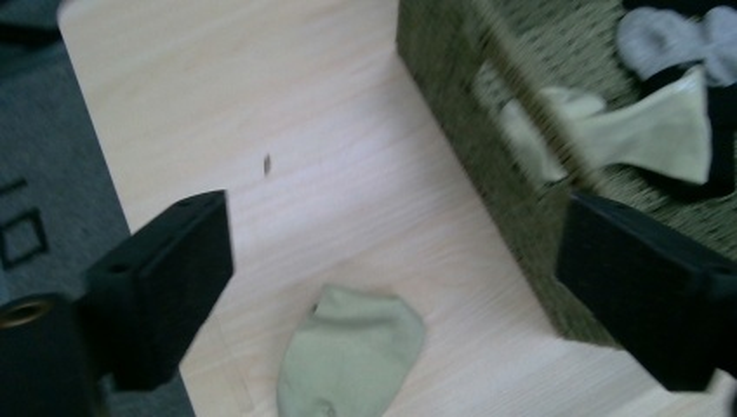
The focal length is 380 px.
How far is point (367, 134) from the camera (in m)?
0.295
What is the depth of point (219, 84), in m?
0.306
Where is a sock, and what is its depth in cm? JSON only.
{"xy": [357, 343], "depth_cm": 25.2}
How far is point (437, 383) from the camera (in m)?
0.252
